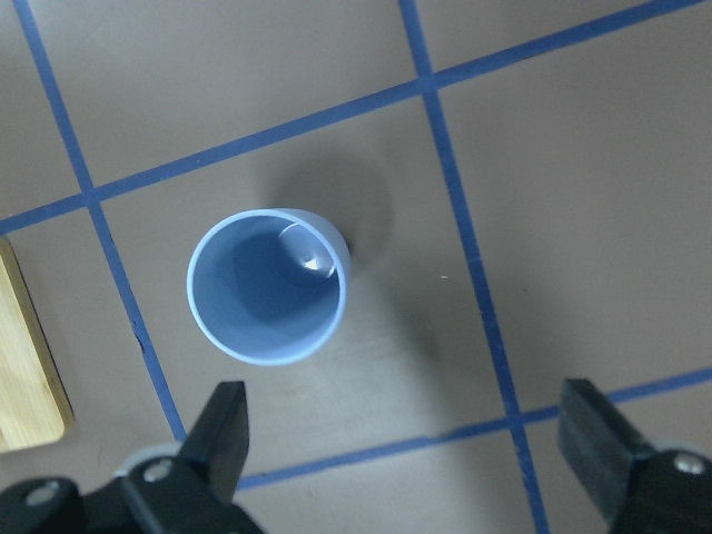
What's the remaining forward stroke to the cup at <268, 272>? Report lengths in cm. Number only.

19.0

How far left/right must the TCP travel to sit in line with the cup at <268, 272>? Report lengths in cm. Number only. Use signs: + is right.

-8.0

